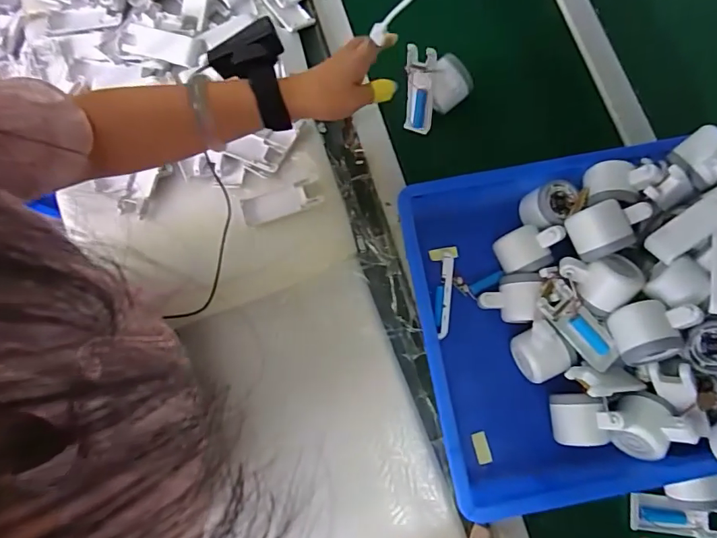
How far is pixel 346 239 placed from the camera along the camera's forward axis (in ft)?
1.886

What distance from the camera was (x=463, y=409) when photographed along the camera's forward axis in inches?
20.49

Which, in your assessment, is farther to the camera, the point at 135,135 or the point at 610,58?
the point at 610,58

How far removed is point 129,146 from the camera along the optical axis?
42.1 centimetres

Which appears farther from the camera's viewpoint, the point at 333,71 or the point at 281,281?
the point at 281,281

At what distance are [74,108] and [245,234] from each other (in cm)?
22.8

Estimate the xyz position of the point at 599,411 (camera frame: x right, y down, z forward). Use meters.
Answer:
(0.257, 0.152, 0.460)

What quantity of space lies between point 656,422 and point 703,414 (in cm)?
5.2

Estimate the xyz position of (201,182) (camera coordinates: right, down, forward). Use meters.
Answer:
(-0.202, -0.112, 0.589)

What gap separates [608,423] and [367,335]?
0.280 meters

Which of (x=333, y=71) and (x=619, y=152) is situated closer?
(x=333, y=71)

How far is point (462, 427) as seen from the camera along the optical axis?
516 mm

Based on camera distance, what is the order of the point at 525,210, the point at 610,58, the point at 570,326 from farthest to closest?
the point at 610,58
the point at 525,210
the point at 570,326

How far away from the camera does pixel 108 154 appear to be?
420 mm

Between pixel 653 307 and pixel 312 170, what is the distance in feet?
1.403

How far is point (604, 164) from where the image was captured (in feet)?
1.637

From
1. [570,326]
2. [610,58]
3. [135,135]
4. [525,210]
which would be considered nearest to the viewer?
[135,135]

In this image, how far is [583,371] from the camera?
467 mm

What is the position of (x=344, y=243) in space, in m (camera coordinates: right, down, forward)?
(-0.017, -0.032, 0.574)

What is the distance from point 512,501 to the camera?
1.448 feet

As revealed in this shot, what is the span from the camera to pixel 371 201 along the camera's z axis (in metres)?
0.591

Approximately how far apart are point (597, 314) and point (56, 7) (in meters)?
0.829

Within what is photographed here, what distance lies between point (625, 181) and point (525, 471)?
0.349 meters
